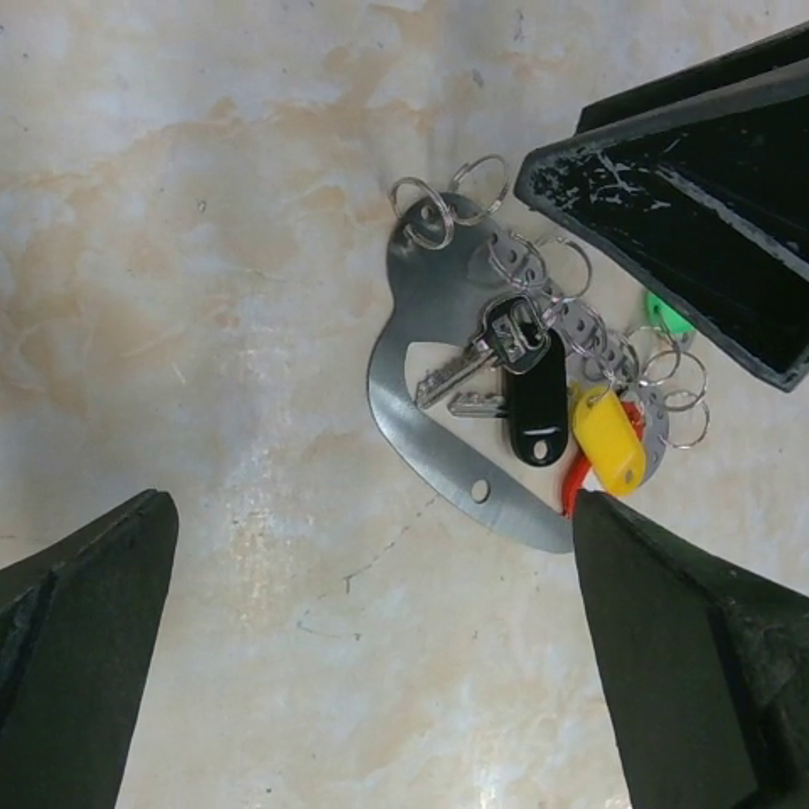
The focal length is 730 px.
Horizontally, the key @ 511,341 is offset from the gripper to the right.
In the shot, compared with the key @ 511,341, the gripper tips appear lower.
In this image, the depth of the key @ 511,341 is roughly 24.0 centimeters.
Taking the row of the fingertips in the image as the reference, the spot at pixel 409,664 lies below it.
